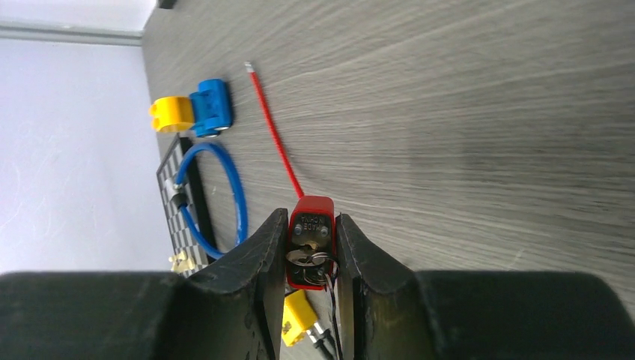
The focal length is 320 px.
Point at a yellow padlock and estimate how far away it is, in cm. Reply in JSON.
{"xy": [171, 109], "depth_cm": 37.2}
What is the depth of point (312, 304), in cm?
31.1
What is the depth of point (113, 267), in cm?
86.8
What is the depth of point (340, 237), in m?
0.115
